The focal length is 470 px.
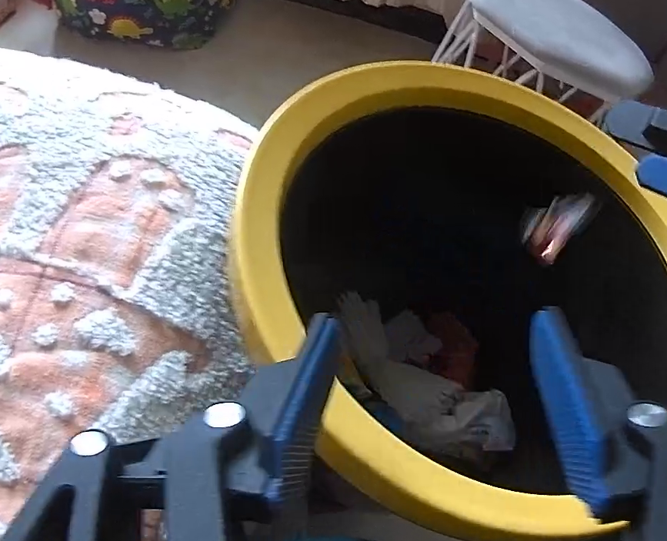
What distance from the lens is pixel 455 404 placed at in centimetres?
34.2

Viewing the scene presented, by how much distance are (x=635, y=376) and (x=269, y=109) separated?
0.912 m

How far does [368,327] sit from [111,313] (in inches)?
10.13

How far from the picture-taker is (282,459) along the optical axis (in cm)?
7.6

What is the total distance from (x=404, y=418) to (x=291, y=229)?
0.633 ft

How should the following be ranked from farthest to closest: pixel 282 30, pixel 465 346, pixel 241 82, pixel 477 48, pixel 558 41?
pixel 282 30 > pixel 241 82 > pixel 477 48 > pixel 558 41 > pixel 465 346

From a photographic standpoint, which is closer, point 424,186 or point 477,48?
point 424,186

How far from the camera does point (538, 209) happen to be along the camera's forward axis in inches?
12.16

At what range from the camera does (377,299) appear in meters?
0.412

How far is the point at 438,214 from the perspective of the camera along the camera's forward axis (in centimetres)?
33.6

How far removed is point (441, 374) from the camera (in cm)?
38.5

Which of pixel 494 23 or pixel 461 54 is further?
pixel 461 54

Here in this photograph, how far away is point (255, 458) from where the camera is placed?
76 millimetres

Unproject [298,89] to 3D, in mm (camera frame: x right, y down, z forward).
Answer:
(-92, -412, 1038)

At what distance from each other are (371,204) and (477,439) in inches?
7.35

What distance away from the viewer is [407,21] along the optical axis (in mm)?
1209

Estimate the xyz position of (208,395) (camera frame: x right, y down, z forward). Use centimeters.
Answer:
(-5.1, 5.1, 18.3)

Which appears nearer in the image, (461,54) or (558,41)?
(558,41)

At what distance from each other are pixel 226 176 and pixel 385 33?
1196 mm

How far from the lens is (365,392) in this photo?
1.128 ft

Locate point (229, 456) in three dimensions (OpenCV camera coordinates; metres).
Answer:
(-0.019, 0.032, 0.076)

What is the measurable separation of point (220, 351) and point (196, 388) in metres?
0.020

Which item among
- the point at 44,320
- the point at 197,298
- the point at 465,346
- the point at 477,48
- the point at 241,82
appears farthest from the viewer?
the point at 241,82
